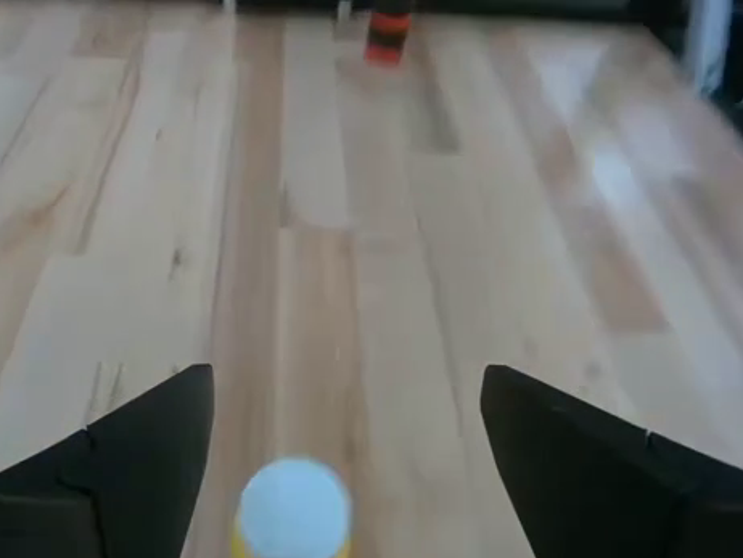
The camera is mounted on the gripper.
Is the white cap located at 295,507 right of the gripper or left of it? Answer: Left, judging by the image.
